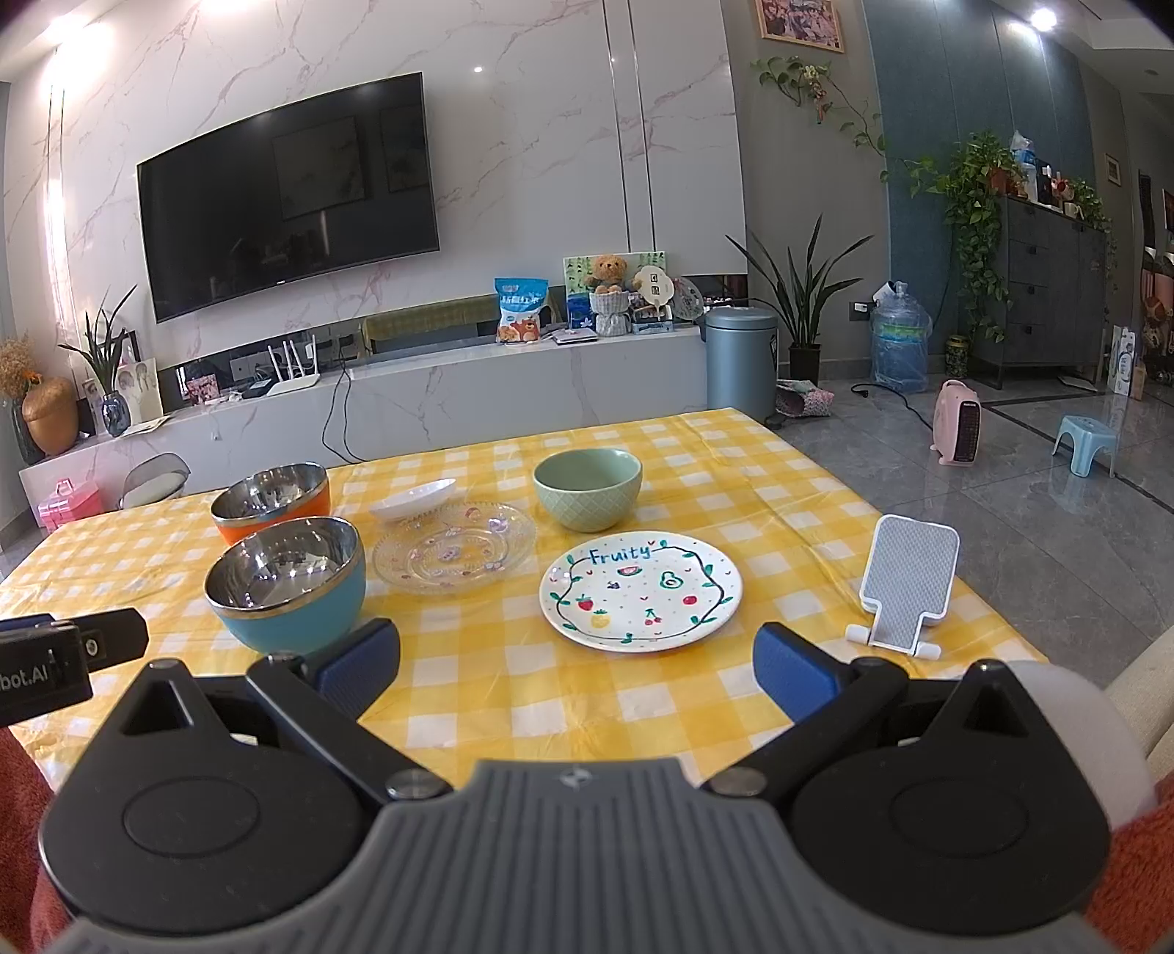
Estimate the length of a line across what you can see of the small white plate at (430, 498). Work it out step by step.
Actual size ≈ 8.5 cm
Edges: (376, 515), (455, 486)
Apparent size = √((455 - 376)² + (515 - 486)²) = 84 px
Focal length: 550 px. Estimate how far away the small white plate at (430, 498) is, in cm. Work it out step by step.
Depth = focal length × actual size / apparent size = 550 × 8.5 / 84 = 55.7 cm
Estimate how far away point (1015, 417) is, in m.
1.757
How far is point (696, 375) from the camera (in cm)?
191.8
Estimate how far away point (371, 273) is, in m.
1.832
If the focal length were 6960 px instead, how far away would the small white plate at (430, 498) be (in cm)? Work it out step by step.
Depth = focal length × actual size / apparent size = 6960 × 8.5 / 84 = 704.3 cm
